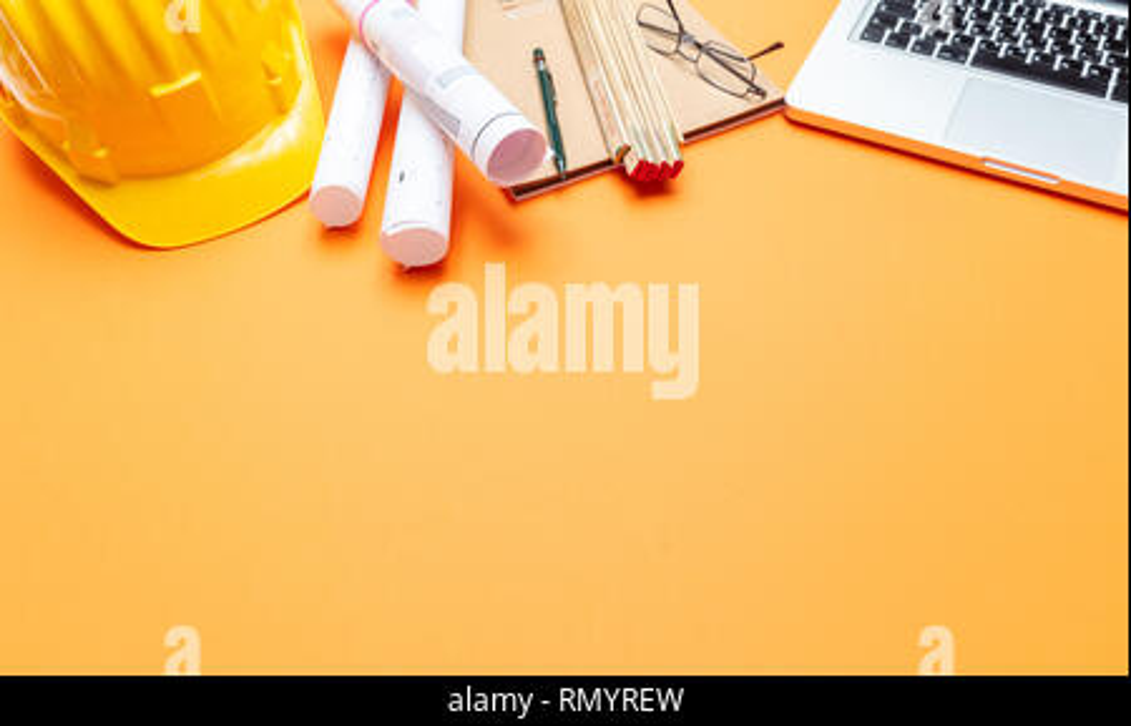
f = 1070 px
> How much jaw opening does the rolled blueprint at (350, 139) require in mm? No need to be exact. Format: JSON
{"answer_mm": 46}
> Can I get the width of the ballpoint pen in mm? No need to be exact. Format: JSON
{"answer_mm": 10}
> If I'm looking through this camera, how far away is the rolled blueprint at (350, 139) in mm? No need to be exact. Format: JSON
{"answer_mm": 1000}
